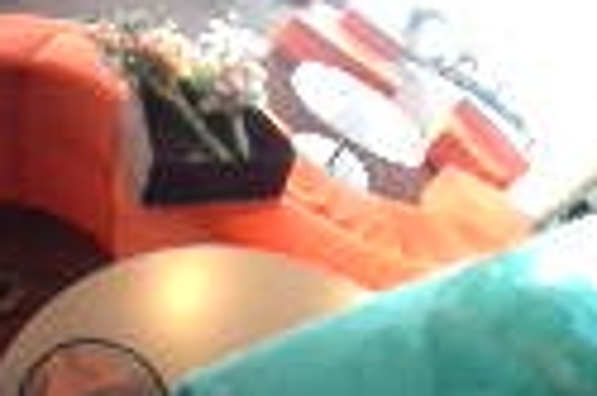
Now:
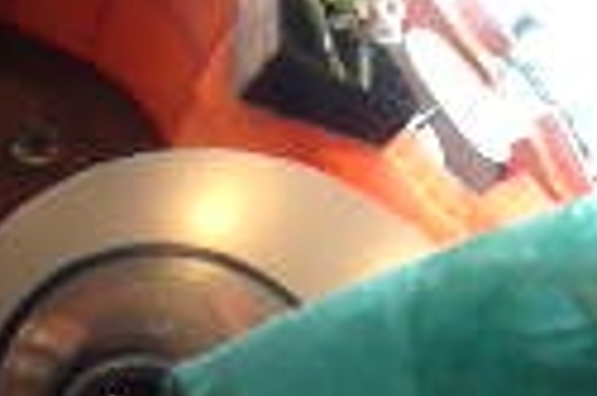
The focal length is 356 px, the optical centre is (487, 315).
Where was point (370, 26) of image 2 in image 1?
[235, 99]
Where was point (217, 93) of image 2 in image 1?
[128, 204]
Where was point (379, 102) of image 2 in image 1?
[261, 164]
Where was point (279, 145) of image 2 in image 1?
[190, 233]
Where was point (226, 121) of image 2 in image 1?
[141, 228]
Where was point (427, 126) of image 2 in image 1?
[336, 159]
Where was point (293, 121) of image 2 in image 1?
[193, 207]
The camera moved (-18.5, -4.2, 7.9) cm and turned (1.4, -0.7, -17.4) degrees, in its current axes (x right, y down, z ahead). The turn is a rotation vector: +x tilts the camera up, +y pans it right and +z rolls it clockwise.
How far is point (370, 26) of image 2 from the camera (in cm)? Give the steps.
Same point in image 1: (235, 99)
Lens distortion: too large to triangulate
Depth ≈ 69.5 cm
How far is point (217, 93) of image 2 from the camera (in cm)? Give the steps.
Same point in image 1: (128, 204)
Lens distortion: too large to triangulate
Depth ≈ 50.1 cm
